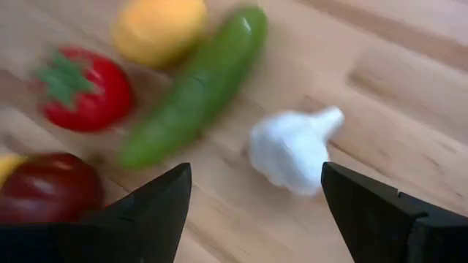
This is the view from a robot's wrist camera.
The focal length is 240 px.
- Going from the top of the image toward the bottom, which do you get to later: the white garlic or the cucumber?
- The white garlic
- Suppose the camera were aimed squarely at the cucumber. Which way, right or left, should it pan to center the white garlic?
- Right
- If this photo were rotated 180 degrees, would the white garlic end up to the right or left of the cucumber?
- Left
